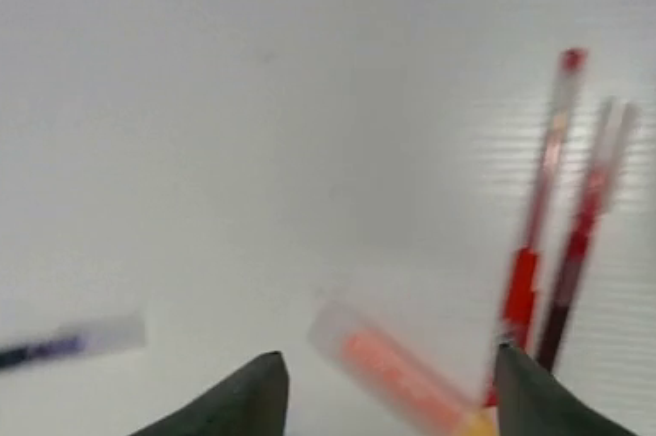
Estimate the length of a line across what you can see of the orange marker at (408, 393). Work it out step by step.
True size ≈ 2.3 cm
Edge pixels: (396, 409), (429, 368)
Apparent size = √((429 − 396)² + (409 − 368)²) = 53 px
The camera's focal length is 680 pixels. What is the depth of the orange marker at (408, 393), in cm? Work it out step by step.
Distance from the camera = focal length × true size ÷ apparent size = 680 × 2.3 ÷ 53 = 29.5 cm
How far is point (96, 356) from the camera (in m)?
0.306
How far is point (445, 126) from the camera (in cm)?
28.7
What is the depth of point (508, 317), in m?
0.277
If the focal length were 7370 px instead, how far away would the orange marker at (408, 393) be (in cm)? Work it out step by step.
Distance from the camera = focal length × true size ÷ apparent size = 7370 × 2.3 ÷ 53 = 319.8 cm
